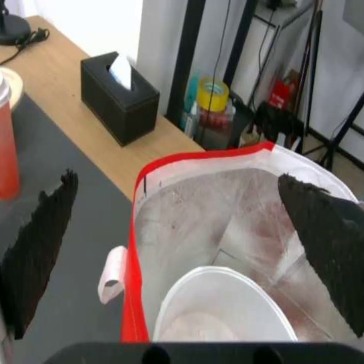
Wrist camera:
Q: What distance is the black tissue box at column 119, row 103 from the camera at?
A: 602 millimetres
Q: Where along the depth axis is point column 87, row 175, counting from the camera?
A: 573 millimetres
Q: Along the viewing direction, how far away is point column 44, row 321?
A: 383 millimetres
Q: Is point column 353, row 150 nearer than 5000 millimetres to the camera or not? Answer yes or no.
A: yes
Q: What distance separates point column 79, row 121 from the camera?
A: 670 millimetres
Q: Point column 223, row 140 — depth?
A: 1032 millimetres
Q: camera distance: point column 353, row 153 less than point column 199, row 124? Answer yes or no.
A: no
